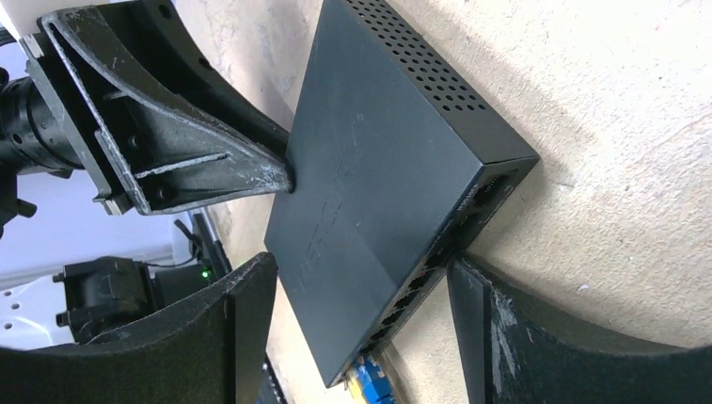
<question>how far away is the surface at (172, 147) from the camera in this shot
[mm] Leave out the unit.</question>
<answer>208</answer>
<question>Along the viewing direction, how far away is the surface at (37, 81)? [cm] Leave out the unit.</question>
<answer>19.1</answer>
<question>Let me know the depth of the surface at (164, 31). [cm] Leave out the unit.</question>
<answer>21.9</answer>
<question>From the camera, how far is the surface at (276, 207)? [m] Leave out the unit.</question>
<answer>0.233</answer>
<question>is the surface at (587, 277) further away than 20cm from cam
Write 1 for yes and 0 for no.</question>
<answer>0</answer>
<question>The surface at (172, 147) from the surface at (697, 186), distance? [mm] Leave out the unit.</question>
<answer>208</answer>
